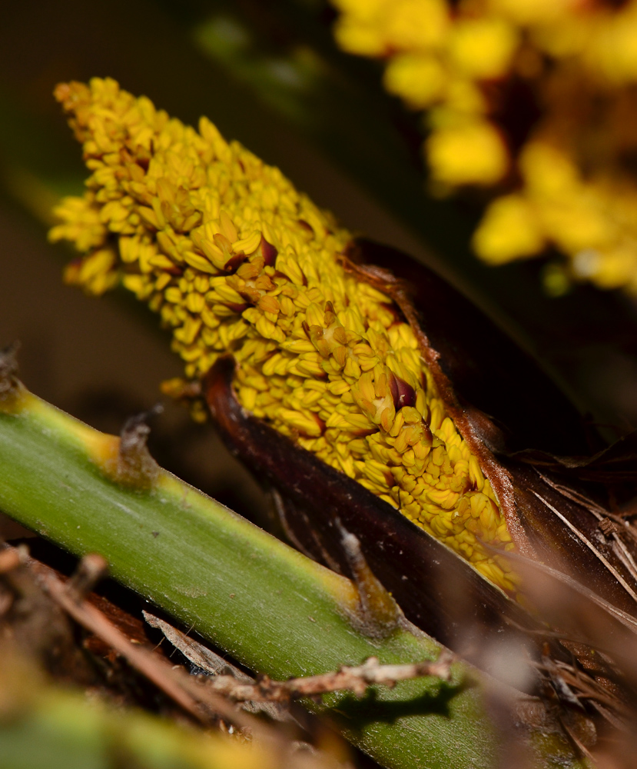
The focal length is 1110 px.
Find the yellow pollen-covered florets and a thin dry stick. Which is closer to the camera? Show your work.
Yellow pollen-covered florets: pixel (270, 310), depth: about 17.6 cm
Thin dry stick: pixel (331, 680), depth: about 15.0 cm
Comparison: 15.0 < 17.6
Closer: thin dry stick
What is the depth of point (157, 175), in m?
0.18
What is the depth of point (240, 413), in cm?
18.5
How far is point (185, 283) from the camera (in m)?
0.18
